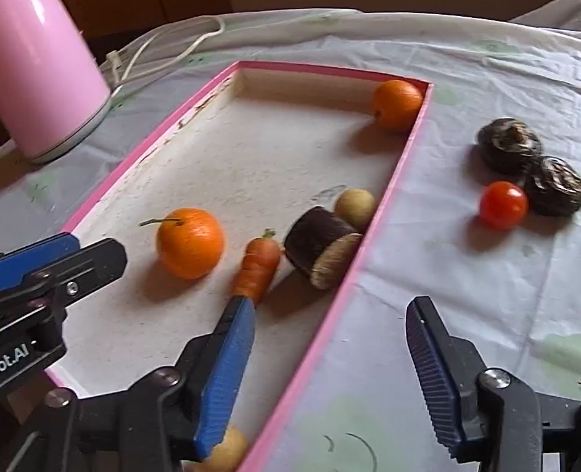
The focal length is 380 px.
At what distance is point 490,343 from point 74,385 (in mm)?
224

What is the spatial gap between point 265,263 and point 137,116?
0.924 feet

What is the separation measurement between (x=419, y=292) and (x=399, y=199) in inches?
2.69

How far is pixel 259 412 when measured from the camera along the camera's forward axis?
0.540 feet

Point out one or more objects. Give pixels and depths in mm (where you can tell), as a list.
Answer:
- small tan fruit [224, 453]: 142 mm
- pink tray [326, 332]

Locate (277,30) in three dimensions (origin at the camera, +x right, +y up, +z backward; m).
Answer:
(-0.021, 0.250, -0.417)

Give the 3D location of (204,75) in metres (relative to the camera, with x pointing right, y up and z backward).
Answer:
(-0.101, 0.179, -0.397)

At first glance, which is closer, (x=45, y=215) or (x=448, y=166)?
(x=448, y=166)

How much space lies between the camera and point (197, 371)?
0.084m

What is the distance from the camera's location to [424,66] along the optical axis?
0.323 m

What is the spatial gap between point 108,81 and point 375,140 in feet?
1.430

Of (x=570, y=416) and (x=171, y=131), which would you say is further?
(x=171, y=131)

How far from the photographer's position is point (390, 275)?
20.0 cm

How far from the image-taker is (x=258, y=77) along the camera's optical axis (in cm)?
33.1

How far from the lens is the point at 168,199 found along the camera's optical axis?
0.885ft

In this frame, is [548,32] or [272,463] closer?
[272,463]

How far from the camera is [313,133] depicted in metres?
0.286

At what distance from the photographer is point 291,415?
0.160m
